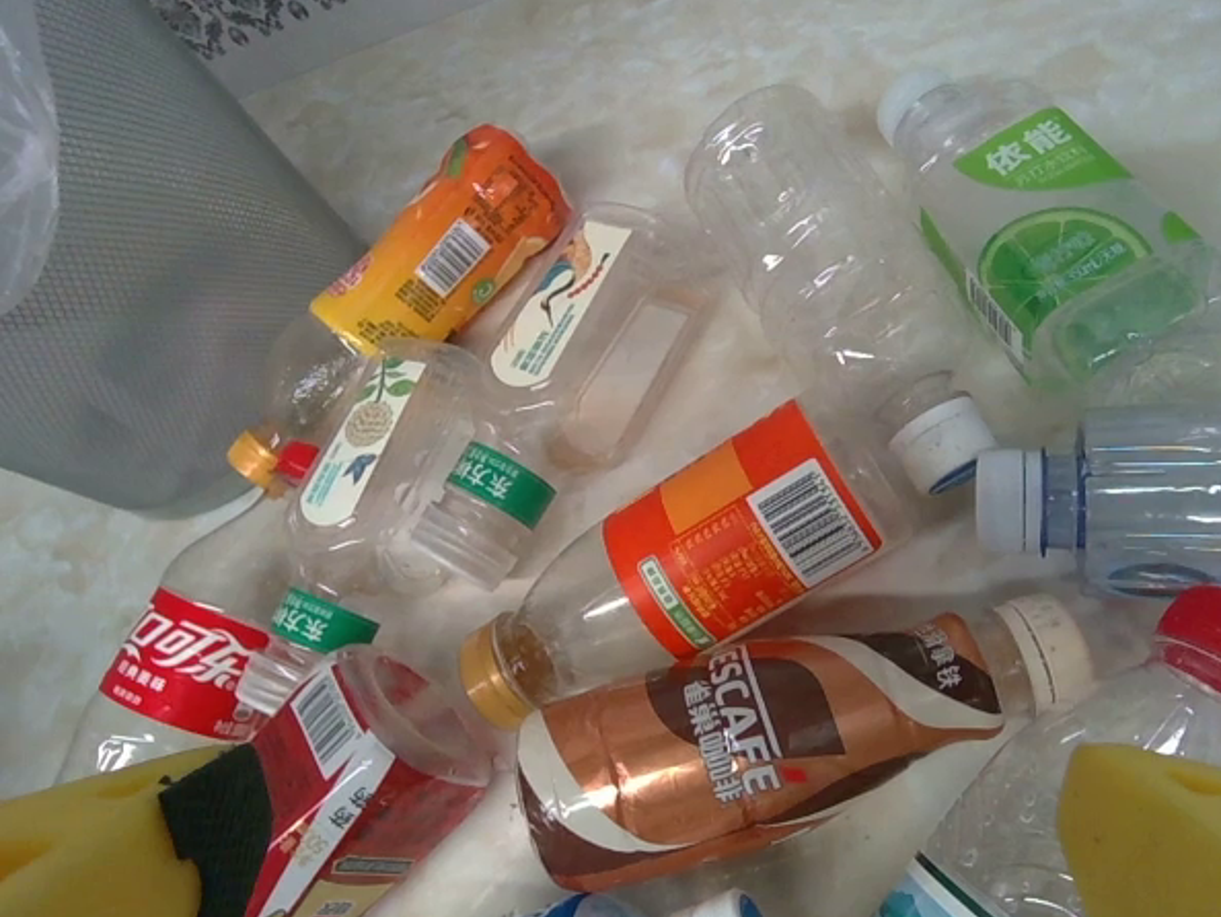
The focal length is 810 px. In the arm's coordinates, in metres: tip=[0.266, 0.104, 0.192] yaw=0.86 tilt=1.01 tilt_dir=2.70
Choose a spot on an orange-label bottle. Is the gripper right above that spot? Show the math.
Orange-label bottle: pixel (730, 543)
Where the gripper would land: (902, 869)
Gap right in the image ≈ -0.029 m
Gap up in the image ≈ 0.087 m
Image right, in the arm's axes = (cos(yaw), sin(yaw)) = (cos(0.86), sin(0.86)) = (0.652, 0.758)
Image up, in the arm's axes = (-sin(yaw), cos(yaw)) = (-0.758, 0.652)
Move = gap right × image right + gap up × image up = -0.029 × (0.652, 0.758) + 0.087 × (-0.758, 0.652) = (-0.085, 0.035) m
Goal = tip + move = (0.266, 0.104) + (-0.085, 0.035) = (0.181, 0.139) m
Distance to move = √((-0.085)² + 0.035²) = 0.092 m
Lined up (within 0.02 m)? 0.092 ≥ 0.02, so no
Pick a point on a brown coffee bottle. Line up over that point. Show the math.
Brown coffee bottle: pixel (782, 749)
Where the gripper would land: (902, 869)
Gap right in the image ≈ -0.020 m
Gap up in the image ≈ 0.028 m
Image right, in the arm's axes = (cos(yaw), sin(yaw)) = (cos(0.86), sin(0.86)) = (0.652, 0.758)
Image up, in the arm's axes = (-sin(yaw), cos(yaw)) = (-0.758, 0.652)
Move = gap right × image right + gap up × image up = -0.020 × (0.652, 0.758) + 0.028 × (-0.758, 0.652) = (-0.034, 0.003) m
Goal = tip + move = (0.266, 0.104) + (-0.034, 0.003) = (0.232, 0.107) m
Distance to move = √((-0.034)² + 0.003²) = 0.034 m
Lined up already (within 0.02 m)? 0.034 ≥ 0.02, so no
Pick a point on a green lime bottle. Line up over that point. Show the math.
Green lime bottle: pixel (1049, 225)
Where the gripper would land: (902, 869)
Gap right in the image ≈ 0.080 m
Gap up in the image ≈ 0.175 m
Image right, in the arm's axes = (cos(yaw), sin(yaw)) = (cos(0.86), sin(0.86)) = (0.652, 0.758)
Image up, in the arm's axes = (-sin(yaw), cos(yaw)) = (-0.758, 0.652)
Move = gap right × image right + gap up × image up = 0.080 × (0.652, 0.758) + 0.175 × (-0.758, 0.652) = (-0.080, 0.175) m
Goal = tip + move = (0.266, 0.104) + (-0.080, 0.175) = (0.186, 0.279) m
Distance to move = √((-0.080)² + 0.175²) = 0.192 m
Lined up already (within 0.02 m)? 0.192 ≥ 0.02, so no
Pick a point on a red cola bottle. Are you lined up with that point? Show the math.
Red cola bottle: pixel (175, 665)
Where the gripper would land: (902, 869)
Gap right in the image ≈ -0.259 m
Gap up in the image ≈ 0.077 m
Image right, in the arm's axes = (cos(yaw), sin(yaw)) = (cos(0.86), sin(0.86)) = (0.652, 0.758)
Image up, in the arm's axes = (-sin(yaw), cos(yaw)) = (-0.758, 0.652)
Move = gap right × image right + gap up × image up = -0.259 × (0.652, 0.758) + 0.077 × (-0.758, 0.652) = (-0.227, -0.146) m
Goal = tip + move = (0.266, 0.104) + (-0.227, -0.146) = (0.039, -0.042) m
Distance to move = √((-0.227)² + (-0.146)²) = 0.270 m
Lined up (within 0.02 m)? 0.270 ≥ 0.02, so no
